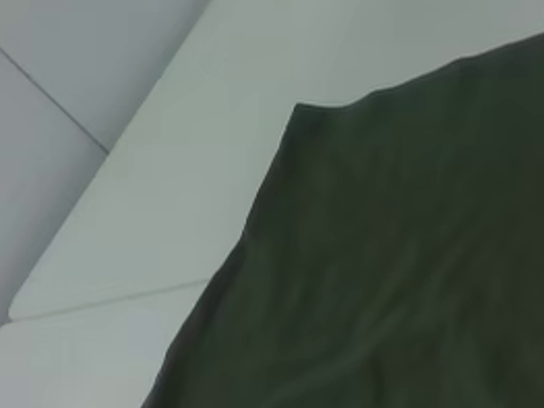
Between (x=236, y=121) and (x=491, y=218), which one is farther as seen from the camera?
(x=236, y=121)

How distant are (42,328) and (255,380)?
1.037 feet

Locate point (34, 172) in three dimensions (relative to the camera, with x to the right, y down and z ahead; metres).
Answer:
(-0.200, -0.026, 1.045)

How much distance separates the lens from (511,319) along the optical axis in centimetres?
50.9

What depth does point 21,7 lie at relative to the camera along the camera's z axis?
41.65 inches

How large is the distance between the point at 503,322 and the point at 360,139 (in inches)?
8.75

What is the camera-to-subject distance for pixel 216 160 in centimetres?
87.9

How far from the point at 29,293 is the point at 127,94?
235mm

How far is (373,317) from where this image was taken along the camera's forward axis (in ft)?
1.904

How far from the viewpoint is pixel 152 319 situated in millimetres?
768

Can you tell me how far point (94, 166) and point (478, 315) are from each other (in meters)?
0.608

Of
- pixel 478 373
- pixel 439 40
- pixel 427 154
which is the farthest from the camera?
pixel 439 40

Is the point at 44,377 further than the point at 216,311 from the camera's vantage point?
Yes

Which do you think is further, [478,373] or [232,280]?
[232,280]

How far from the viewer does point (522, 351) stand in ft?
1.618

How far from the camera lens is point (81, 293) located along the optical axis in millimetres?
884

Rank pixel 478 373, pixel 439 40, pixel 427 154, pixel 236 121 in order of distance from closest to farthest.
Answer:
1. pixel 478 373
2. pixel 427 154
3. pixel 439 40
4. pixel 236 121

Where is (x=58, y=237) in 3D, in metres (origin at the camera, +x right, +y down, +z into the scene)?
(-0.171, 0.027, 1.003)

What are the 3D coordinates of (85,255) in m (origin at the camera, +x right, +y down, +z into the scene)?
(-0.139, 0.039, 0.932)

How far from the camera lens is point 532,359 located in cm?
48.5

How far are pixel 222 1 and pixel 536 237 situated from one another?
66.7 cm

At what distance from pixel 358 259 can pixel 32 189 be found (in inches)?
19.02

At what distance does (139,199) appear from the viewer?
0.934m
